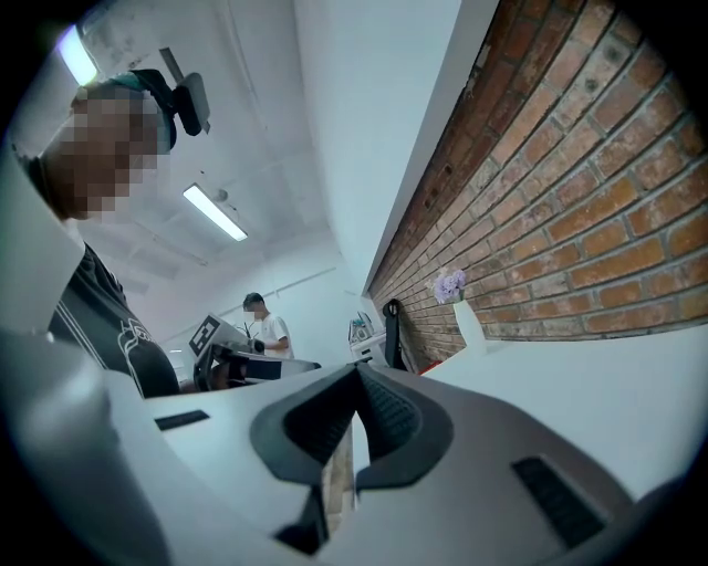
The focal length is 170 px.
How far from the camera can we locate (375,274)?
2.008 meters

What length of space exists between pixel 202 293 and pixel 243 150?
122.22 inches

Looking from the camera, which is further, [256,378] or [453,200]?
[453,200]

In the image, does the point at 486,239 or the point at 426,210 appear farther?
the point at 426,210

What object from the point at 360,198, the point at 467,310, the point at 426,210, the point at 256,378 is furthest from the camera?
the point at 360,198

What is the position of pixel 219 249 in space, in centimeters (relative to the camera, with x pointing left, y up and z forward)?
(289.0, 77.0, 291.3)

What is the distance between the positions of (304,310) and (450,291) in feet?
9.198

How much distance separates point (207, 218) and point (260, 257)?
128.1 cm

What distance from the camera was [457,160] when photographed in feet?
1.354

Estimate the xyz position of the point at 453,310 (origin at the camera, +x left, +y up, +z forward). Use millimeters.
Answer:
(-496, -126, 778)

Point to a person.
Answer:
(267,324)

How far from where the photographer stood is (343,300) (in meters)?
3.042

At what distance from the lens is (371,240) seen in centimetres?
118.4

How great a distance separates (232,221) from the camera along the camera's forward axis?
1.954 m

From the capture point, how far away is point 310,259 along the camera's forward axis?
10.622ft

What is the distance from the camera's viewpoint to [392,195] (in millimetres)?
648

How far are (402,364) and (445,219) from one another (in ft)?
4.247

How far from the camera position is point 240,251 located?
3.189m
